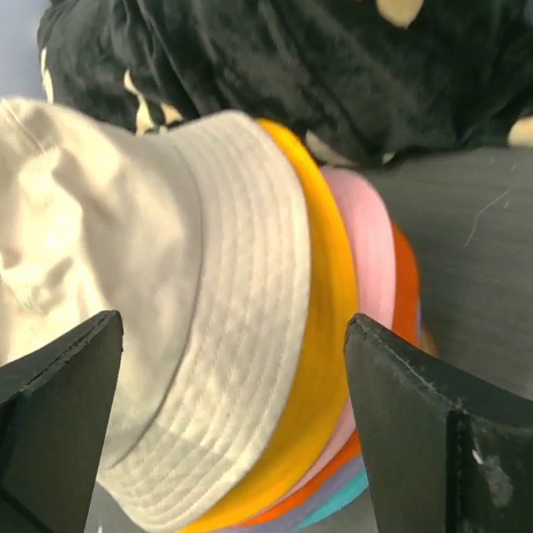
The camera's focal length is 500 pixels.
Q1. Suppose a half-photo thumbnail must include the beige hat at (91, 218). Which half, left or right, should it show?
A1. left

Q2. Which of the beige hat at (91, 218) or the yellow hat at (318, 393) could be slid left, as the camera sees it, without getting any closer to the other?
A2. the beige hat

